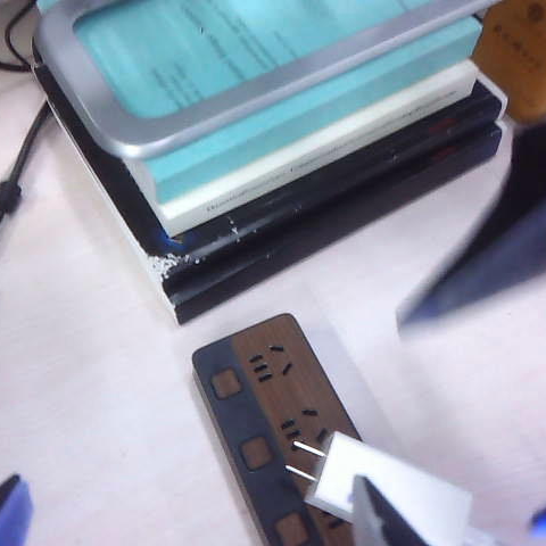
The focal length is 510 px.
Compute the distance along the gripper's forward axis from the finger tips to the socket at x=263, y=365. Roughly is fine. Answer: To be level with the socket at x=263, y=365, the gripper must still advance 7 inches.
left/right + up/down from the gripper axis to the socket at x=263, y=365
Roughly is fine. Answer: To center the socket at x=263, y=365 on the tool axis, the gripper moves 1 inch right and 5 inches down.
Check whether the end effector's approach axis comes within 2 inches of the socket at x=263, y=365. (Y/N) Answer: N
